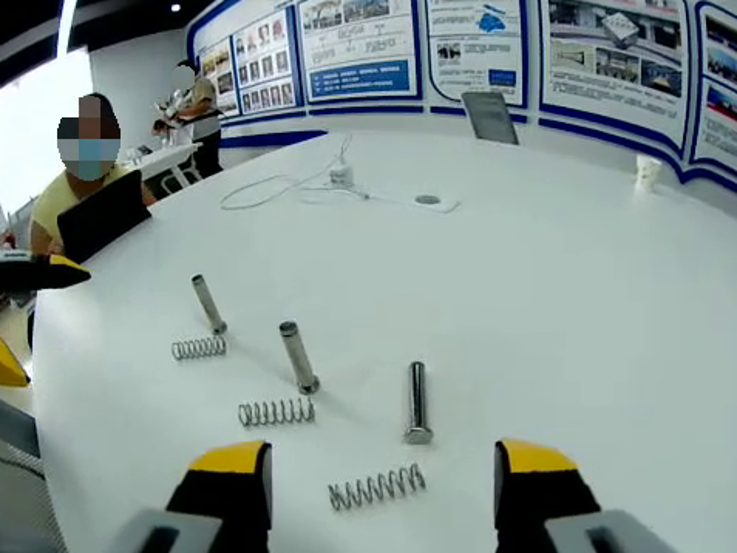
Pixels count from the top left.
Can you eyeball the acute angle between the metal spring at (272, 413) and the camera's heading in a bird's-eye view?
About 87 degrees.
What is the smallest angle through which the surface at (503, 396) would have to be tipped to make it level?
About 0 degrees.
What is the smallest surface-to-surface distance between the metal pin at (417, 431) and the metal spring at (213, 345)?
About 16 cm.
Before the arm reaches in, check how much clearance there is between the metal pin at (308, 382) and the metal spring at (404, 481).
About 7 cm.
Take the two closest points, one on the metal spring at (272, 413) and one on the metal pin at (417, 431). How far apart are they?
About 6 cm.
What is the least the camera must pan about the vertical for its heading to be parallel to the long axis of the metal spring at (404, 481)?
About 81 degrees.
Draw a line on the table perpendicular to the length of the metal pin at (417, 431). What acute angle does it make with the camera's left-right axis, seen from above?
About 8 degrees.
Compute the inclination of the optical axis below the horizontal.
About 34 degrees.
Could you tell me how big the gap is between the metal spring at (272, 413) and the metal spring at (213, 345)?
About 7 cm.
